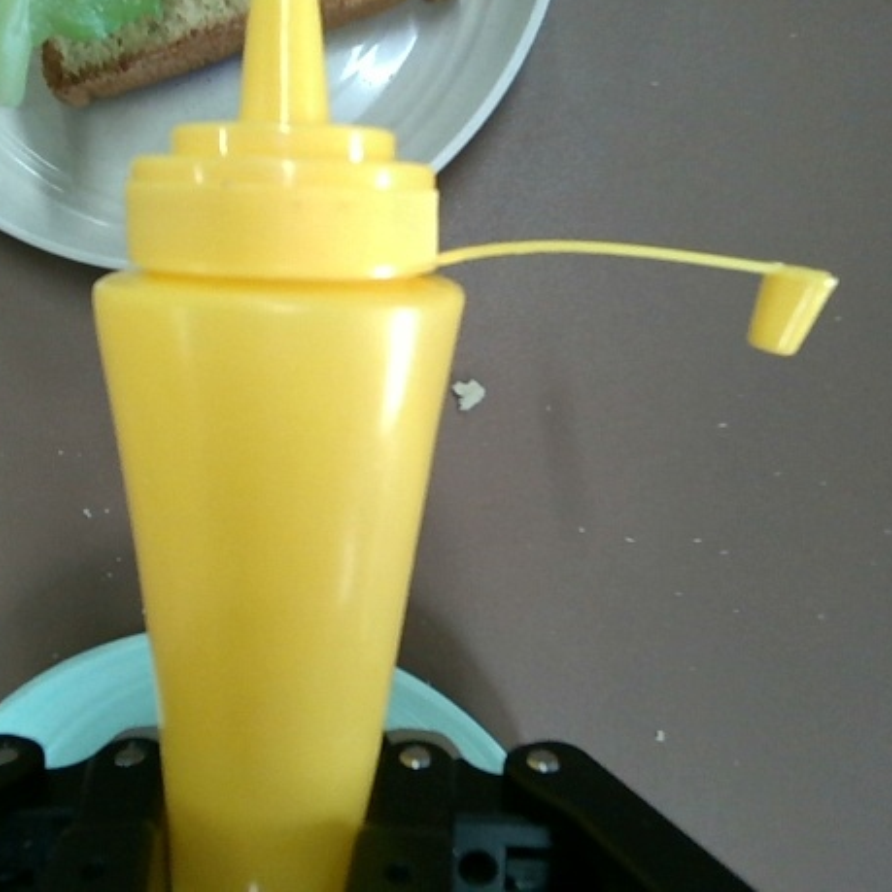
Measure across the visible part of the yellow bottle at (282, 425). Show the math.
Real size ~ 3.5 cm
Endpoints: (115, 425), (436, 425)
Size in the image = 436 - 115 = 321 px
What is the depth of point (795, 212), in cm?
21.8
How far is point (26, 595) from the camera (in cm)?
23.2
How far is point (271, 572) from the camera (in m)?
0.082
